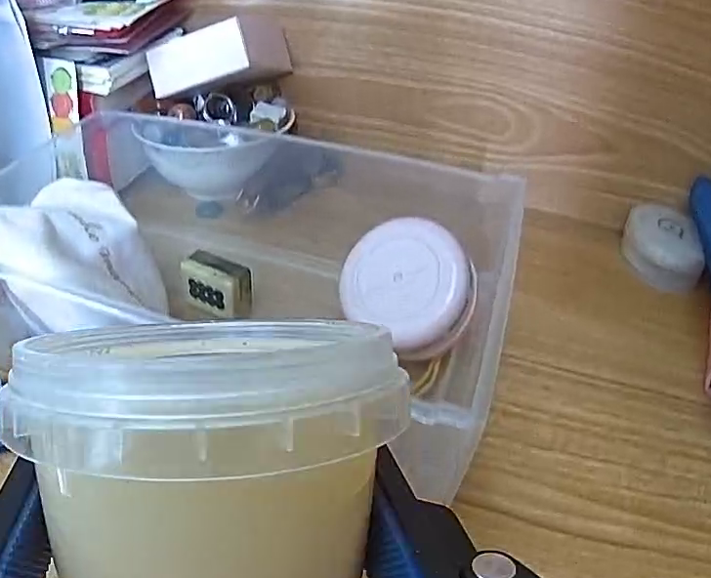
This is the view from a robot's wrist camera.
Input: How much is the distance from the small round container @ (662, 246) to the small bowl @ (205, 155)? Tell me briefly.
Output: Close to 29.7 cm.
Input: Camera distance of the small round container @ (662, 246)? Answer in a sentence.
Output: I'd say 35.9 cm.
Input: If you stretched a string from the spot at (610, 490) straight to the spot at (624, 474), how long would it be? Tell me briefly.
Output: Roughly 1.3 cm in a straight line.
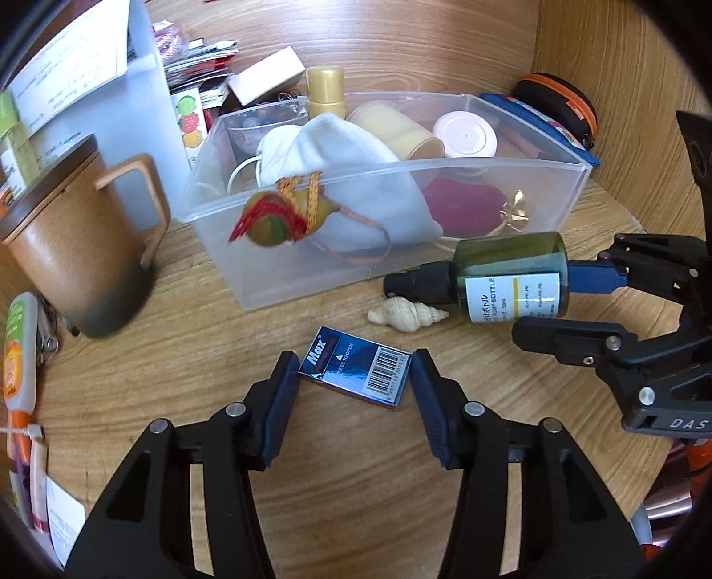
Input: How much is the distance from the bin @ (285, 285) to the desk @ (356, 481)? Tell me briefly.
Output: Close to 10.3 cm.
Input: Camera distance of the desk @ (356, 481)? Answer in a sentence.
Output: I'd say 9.4 cm.
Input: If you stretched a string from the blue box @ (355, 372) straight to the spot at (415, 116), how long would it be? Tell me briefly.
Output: Roughly 24.5 cm in a straight line.
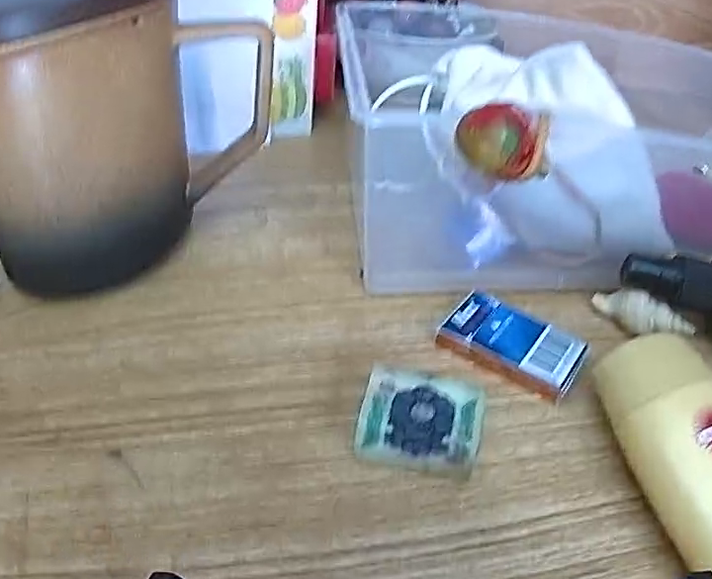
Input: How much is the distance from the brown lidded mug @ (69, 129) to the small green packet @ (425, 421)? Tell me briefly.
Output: Close to 14.6 cm.
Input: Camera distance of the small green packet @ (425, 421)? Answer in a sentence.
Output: I'd say 16.5 cm.
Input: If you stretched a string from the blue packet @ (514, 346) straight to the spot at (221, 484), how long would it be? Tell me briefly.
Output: Roughly 10.4 cm in a straight line.
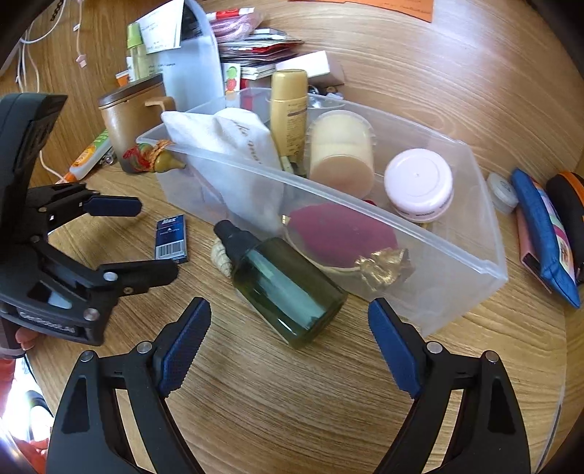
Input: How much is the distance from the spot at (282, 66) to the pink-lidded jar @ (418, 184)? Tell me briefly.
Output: Close to 22.7 cm.
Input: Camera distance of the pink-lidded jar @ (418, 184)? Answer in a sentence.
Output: I'd say 15.1 cm.
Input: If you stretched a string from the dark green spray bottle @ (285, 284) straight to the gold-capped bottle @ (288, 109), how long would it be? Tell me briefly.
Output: Roughly 14.2 cm in a straight line.
